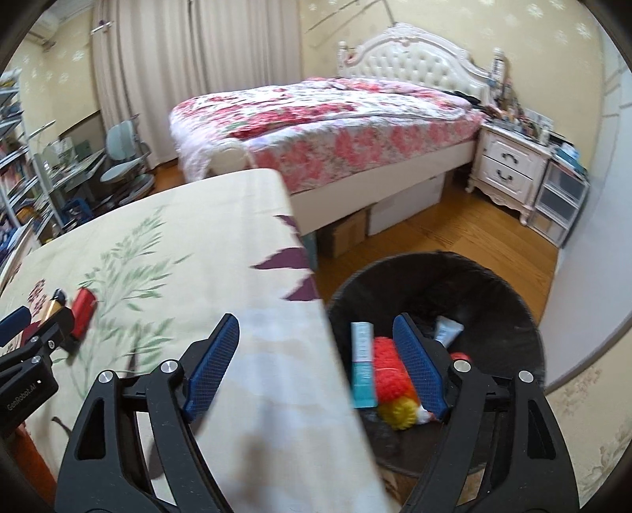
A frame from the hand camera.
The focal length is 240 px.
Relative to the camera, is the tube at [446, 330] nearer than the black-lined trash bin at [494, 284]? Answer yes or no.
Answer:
no
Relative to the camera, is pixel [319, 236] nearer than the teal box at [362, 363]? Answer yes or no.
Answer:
no
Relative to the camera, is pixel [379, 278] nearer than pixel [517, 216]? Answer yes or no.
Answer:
yes
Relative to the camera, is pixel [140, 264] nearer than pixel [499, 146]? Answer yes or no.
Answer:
yes
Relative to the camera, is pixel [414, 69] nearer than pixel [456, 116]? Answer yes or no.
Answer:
no
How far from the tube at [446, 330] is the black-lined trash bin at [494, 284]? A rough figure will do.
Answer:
roughly 10 cm
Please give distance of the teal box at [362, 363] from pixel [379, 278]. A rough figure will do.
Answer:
roughly 11 cm
